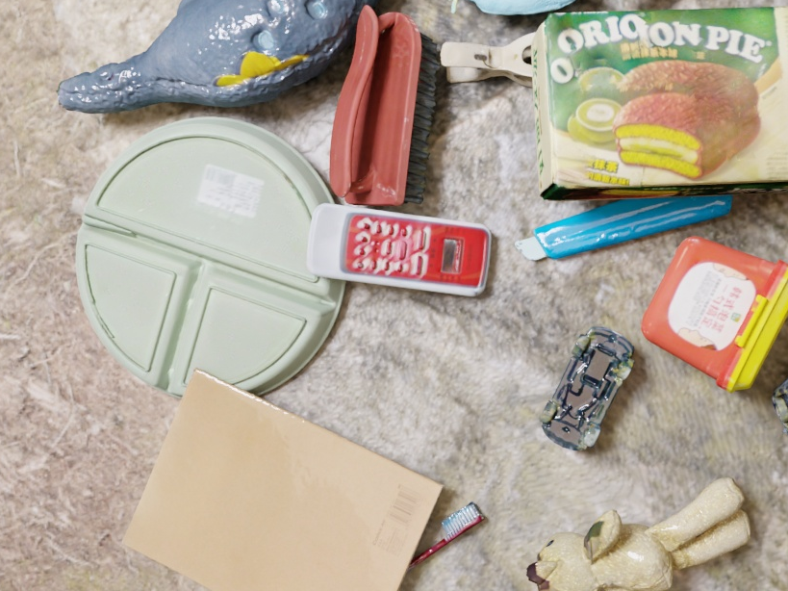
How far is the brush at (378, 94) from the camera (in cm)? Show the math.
Edge pixels: (397, 12), (370, 205)
True size parallel to the image plane ≈ 14.5 cm
Size in pixels = √((397 − 370)² + (205 − 12)²) = 195 px
Focal length ≈ 880 px
Depth = focal length × true size / size in pixels = 880 × 14.5 / 195 = 65.4 cm
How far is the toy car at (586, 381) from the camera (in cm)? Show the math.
Edge pixels: (615, 332), (559, 445)
True size parallel to the image plane ≈ 9.0 cm
Size in pixels = √((615 − 559)² + (445 − 332)²) = 126 px
Depth = focal length × true size / size in pixels = 880 × 9.0 / 126 = 62.9 cm
